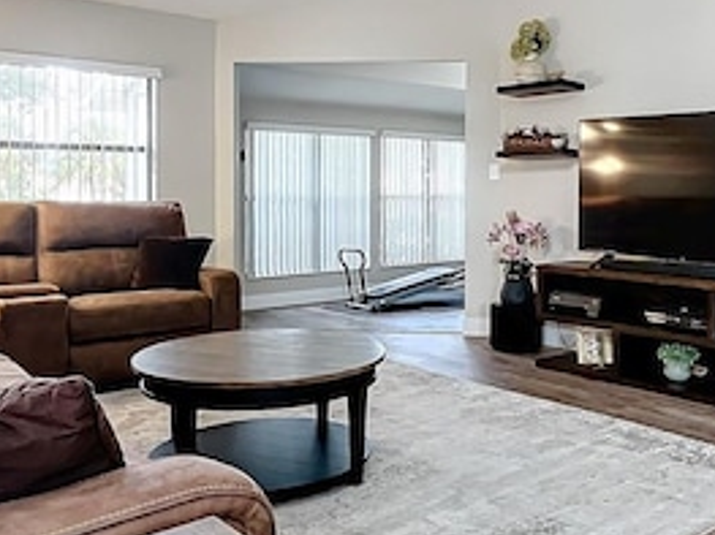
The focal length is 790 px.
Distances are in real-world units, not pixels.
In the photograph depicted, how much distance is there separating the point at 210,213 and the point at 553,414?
3.54 m

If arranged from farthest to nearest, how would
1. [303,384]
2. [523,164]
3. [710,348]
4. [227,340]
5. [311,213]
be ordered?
[311,213] → [523,164] → [710,348] → [227,340] → [303,384]

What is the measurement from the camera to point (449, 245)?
9.82 meters

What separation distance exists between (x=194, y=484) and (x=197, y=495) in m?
0.03

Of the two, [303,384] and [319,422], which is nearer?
[303,384]

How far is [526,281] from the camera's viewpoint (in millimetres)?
5469

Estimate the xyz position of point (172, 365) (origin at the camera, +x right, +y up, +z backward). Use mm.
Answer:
(-666, -351, -3100)

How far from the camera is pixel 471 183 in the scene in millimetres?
5921

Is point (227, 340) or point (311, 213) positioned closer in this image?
point (227, 340)

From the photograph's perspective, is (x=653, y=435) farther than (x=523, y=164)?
No

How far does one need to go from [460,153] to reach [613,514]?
7.45 meters

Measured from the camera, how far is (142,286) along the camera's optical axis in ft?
16.7

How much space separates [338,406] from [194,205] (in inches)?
107

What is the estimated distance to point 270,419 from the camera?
3.80 meters

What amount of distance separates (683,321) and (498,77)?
93.7 inches

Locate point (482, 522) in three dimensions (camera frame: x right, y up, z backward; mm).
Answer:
(443, -864, -2756)

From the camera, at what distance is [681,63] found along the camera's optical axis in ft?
14.9

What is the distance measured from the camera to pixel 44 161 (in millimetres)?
5764

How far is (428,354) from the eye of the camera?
17.9ft

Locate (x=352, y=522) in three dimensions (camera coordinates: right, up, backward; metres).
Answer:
(0.00, -0.86, -2.81)

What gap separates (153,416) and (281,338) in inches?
37.3

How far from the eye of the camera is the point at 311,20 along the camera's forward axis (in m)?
6.08

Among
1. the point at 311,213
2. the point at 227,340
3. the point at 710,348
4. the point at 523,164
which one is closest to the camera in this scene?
the point at 227,340
